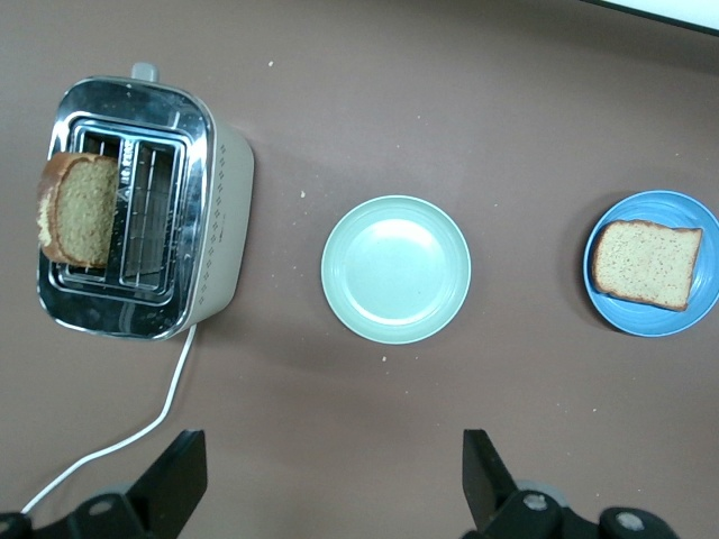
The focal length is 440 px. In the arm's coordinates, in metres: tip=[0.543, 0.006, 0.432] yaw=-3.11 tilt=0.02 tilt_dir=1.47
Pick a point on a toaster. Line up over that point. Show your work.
Toaster: at (185, 165)
Where the gripper would land: (357, 285)
Gap right in the picture ≈ -0.156 m
Gap up in the picture ≈ 0.141 m
Picture right, in the arm's axes = (cos(yaw), sin(yaw)) = (cos(-3.11), sin(-3.11)) = (-1.000, -0.032)
Picture up, in the arm's axes = (-sin(yaw), cos(yaw)) = (0.032, -1.000)
Move = gap right × picture right + gap up × picture up = -0.156 × (-1.000, -0.032) + 0.141 × (0.032, -1.000) = (0.161, -0.136) m
Goal = tip + move = (0.543, 0.006) + (0.161, -0.136) = (0.704, -0.130) m
Distance to move = √(0.161² + (-0.136)²) = 0.211 m
Lined up to begin with (within 0.02 m)? 0.211 ≥ 0.02, so no
